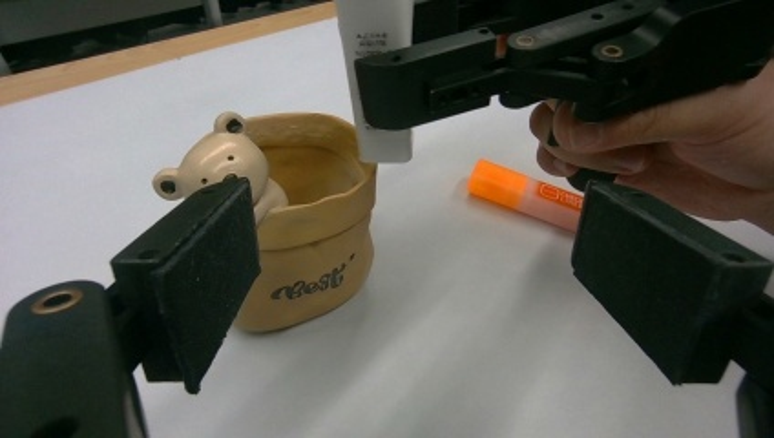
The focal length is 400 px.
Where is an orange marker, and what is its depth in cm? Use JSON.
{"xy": [524, 194], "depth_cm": 25.9}
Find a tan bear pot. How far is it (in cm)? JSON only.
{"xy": [305, 234], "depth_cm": 15.2}
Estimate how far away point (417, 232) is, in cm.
24.8
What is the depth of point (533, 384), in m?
0.18
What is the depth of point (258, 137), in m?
0.19
